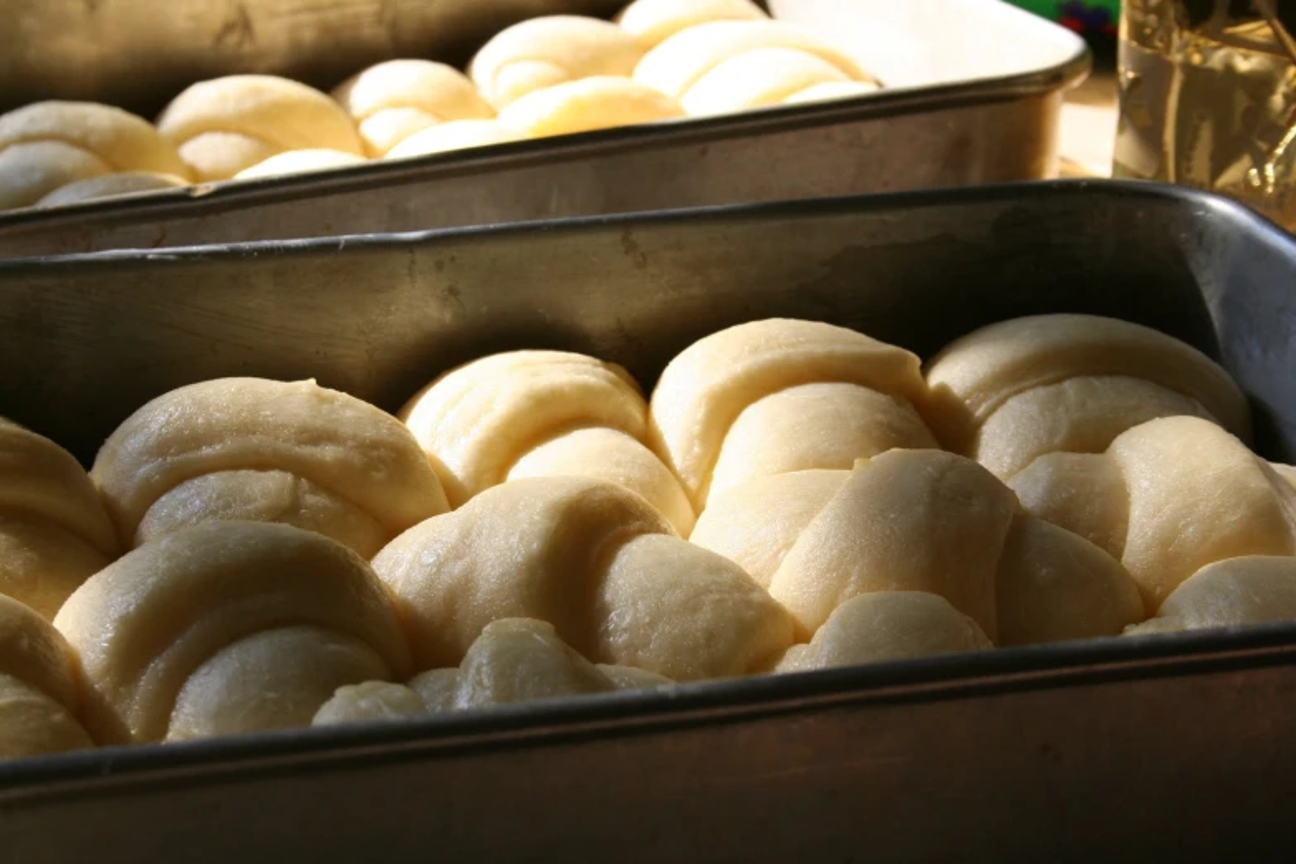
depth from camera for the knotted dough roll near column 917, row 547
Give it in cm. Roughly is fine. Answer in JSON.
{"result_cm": 34}

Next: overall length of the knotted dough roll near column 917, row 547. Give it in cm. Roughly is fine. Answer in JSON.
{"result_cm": 8}

